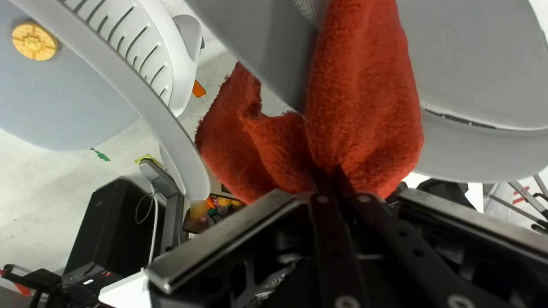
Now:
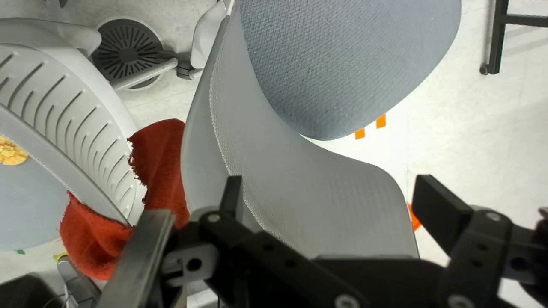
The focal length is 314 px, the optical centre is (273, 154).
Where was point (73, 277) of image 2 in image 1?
[156, 177]
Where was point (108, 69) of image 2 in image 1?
out of view
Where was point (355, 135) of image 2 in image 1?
out of view
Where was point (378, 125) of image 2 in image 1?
out of view
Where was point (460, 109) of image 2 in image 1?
out of view
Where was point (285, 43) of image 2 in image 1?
out of view
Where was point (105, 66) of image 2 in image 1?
out of view
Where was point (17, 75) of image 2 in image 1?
out of view
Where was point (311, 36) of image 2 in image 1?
out of view
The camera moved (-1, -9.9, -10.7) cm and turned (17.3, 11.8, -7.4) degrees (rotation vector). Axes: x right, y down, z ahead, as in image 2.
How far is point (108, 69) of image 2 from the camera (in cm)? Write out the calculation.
Same point in image 1: out of view, so can't triangulate
Depth by eye ≈ 109.7 cm
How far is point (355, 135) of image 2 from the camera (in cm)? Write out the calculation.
Same point in image 1: out of view, so can't triangulate
Depth by eye ≈ 144.3 cm
